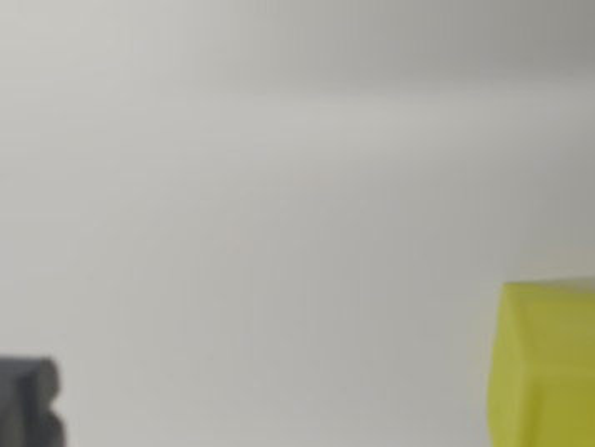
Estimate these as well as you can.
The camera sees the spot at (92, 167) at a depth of 29.4 cm.
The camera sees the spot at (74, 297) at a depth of 31.3 cm.
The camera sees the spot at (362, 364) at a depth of 30.7 cm.
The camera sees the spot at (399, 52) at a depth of 26.4 cm.
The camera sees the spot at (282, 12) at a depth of 26.5 cm.
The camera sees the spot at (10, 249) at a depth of 30.9 cm.
